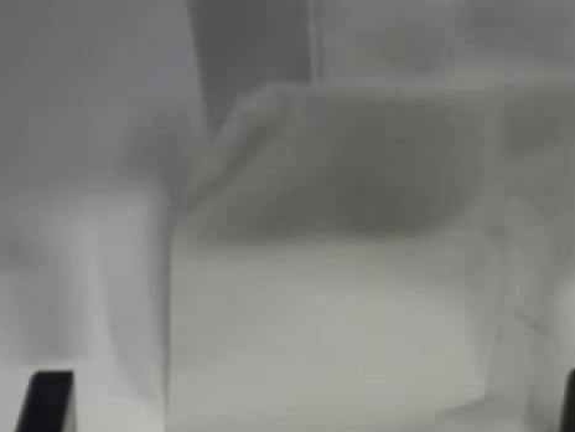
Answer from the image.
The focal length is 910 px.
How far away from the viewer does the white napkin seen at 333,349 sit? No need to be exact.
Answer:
Looks like 0.18 meters.
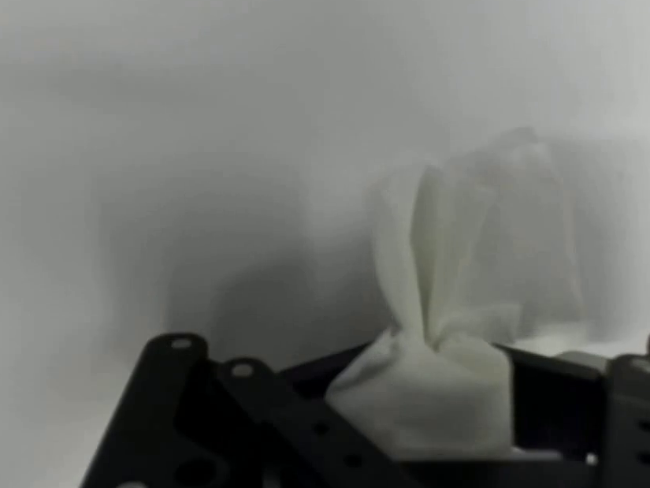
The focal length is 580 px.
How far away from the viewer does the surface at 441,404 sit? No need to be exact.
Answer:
Looks like 0.11 meters.
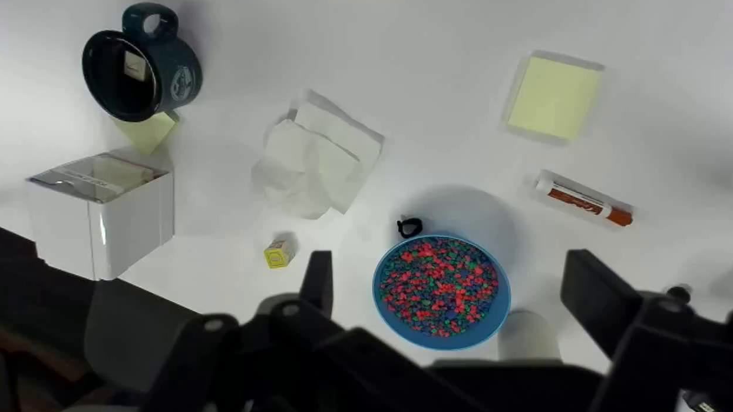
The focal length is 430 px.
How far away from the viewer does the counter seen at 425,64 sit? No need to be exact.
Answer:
Looks like 0.51 meters.
